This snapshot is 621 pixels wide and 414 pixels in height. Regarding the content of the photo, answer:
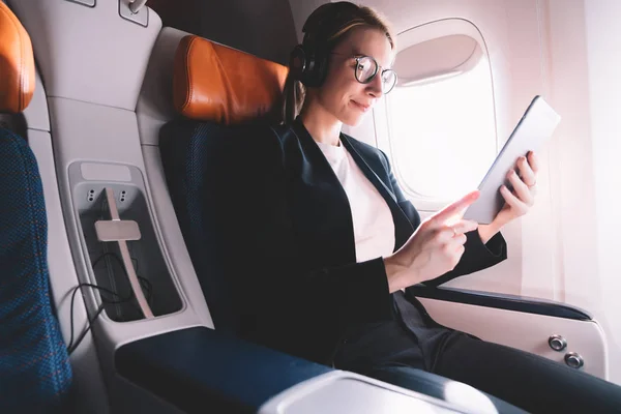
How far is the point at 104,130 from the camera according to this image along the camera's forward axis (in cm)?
115

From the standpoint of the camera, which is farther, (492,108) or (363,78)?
(492,108)

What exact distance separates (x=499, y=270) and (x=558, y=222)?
280mm

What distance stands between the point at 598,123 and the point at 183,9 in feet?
6.73

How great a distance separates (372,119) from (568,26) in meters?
0.85

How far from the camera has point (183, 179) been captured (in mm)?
1157

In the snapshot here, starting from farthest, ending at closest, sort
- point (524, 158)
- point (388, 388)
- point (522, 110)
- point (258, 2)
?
point (258, 2) > point (522, 110) > point (524, 158) > point (388, 388)

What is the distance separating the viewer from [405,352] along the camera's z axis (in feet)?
3.42

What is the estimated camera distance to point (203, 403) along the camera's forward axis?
0.69 m

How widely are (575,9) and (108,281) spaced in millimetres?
1666

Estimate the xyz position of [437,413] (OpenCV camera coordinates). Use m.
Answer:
(0.19, 0.31, 0.63)

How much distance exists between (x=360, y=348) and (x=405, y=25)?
4.52 ft

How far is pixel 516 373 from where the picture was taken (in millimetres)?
1049

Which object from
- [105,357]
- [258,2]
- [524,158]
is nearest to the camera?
[105,357]

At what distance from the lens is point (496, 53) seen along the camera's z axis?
1516 millimetres

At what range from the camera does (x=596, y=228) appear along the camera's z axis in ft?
4.54

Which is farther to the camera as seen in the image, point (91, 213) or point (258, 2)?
point (258, 2)

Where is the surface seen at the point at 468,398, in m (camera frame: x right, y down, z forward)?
(0.34, 0.41, 0.88)

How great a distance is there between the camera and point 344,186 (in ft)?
4.00

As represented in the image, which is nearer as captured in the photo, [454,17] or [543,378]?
[543,378]

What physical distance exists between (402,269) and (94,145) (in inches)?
34.3

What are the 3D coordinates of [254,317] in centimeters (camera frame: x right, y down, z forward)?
(-14, 28, 103)

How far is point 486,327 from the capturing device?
1.34 metres
